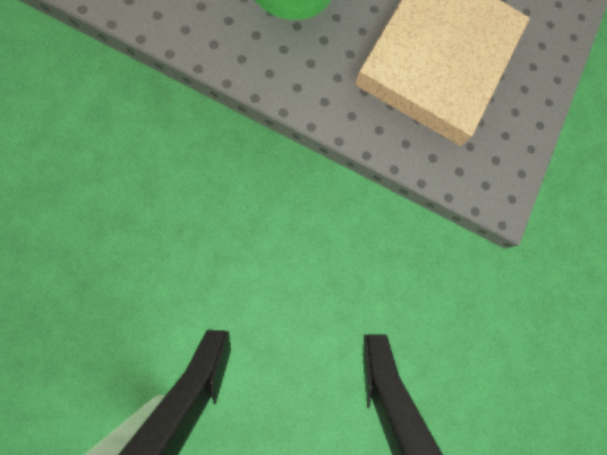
Prompt: From where this photo was taken, how far away is the spot at 463,441? Report lengths in metres. Reply in plain English.
Response: The depth of the spot at 463,441 is 1.231 metres.

Prompt: How far would I have to move to get from the box seen at 443,52 to the spot at 228,59 in a straight line? Report lengths in metres. Reply in plain English.
Response: In the real scene, the box seen at 443,52 and the spot at 228,59 are separated by 0.203 metres, point to point.

Prompt: How far is the spot at 105,316 from me, looking through this camera? Report lengths in metres. Reply in plain English.
Response: By my estimate, the spot at 105,316 is 1.215 metres from the camera.

Prompt: How far does the camera sit from the spot at 228,59? Report lengths in metres. Reply in plain English.
Response: The spot at 228,59 appears at a camera distance of 0.397 metres.

Prompt: Of the spot at 283,33 and the spot at 82,43, which one is farther from the camera? Reply in plain English.
Response: Comparing how far the spot at 82,43 and the spot at 283,33 are from the camera, the farther is the spot at 82,43.

Prompt: Where along the depth axis is the box seen at 443,52, counting from the camera? Report lengths in metres. Reply in plain English.
Response: From where the picture was taken, the box seen at 443,52 is about 0.390 metres away.

Prompt: What's the distance to the spot at 33,233 from the camera position? Report lengths in metres. Reply in plain English.
Response: The estimated depth of the spot at 33,233 from the camera is 1.241 metres.

